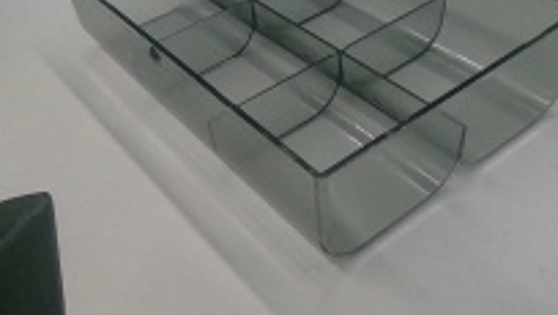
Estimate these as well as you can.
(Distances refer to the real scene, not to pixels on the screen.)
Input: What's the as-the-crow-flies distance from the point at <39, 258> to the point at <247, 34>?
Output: 0.210 m
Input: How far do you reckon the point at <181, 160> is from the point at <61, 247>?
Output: 0.056 m
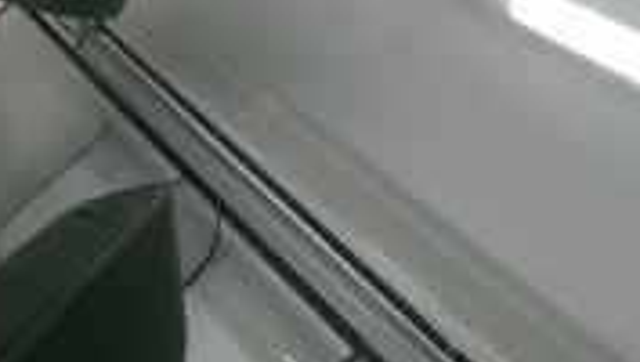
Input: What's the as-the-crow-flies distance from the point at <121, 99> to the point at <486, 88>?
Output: 0.081 m
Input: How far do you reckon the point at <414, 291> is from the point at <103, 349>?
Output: 0.095 m
